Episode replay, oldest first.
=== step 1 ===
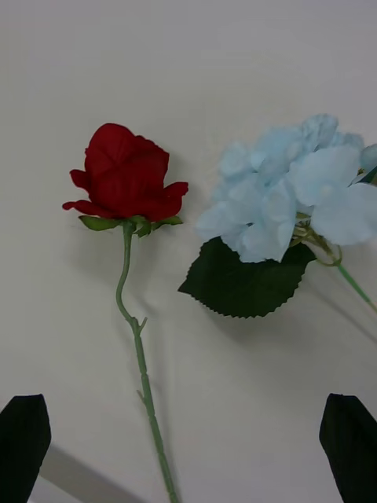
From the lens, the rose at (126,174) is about 22 centimeters away.
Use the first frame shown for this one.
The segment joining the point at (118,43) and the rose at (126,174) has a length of 19 centimeters.
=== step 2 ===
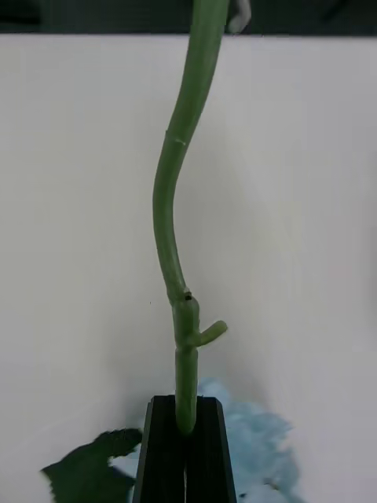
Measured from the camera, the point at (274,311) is 33 centimeters away.
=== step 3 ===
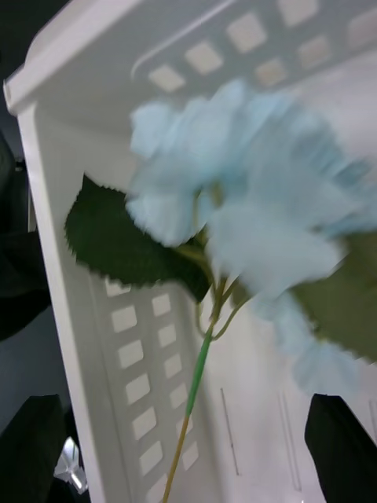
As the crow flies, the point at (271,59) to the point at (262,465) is 29 centimeters.
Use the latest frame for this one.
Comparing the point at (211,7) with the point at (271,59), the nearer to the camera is the point at (211,7).
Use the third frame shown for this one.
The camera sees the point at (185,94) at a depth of 20 centimeters.
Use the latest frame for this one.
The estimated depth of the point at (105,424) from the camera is 19 centimeters.
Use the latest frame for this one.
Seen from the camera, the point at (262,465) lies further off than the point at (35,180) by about 5 centimeters.
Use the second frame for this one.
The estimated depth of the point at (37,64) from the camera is 25 centimeters.
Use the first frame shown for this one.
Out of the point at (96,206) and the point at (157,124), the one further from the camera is the point at (157,124).
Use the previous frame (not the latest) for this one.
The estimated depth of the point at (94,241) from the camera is 25 centimeters.
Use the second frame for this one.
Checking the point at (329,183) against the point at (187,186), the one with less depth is the point at (187,186).
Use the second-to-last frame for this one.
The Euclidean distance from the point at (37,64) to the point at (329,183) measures 34 centimeters.
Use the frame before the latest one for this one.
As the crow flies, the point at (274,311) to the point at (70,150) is 25 centimeters.
